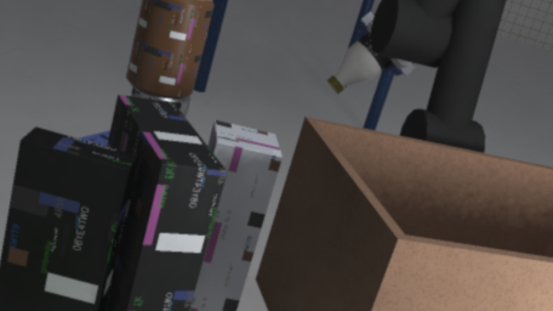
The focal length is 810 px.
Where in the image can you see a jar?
[170,34]

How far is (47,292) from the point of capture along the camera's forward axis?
74.1 centimetres

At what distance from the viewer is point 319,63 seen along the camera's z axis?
7.602 feet

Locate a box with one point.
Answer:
(235, 218)

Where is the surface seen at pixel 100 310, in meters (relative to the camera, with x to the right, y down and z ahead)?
(-0.166, 0.145, 0.760)

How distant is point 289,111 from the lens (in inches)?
69.73

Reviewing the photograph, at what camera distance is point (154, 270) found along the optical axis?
2.371ft

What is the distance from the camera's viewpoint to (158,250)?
2.349 feet

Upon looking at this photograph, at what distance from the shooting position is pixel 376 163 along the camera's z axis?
973 millimetres

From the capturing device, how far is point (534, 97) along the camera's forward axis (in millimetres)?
2817

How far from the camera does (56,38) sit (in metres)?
1.785

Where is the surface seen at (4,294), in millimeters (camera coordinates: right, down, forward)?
(-249, 127, 744)
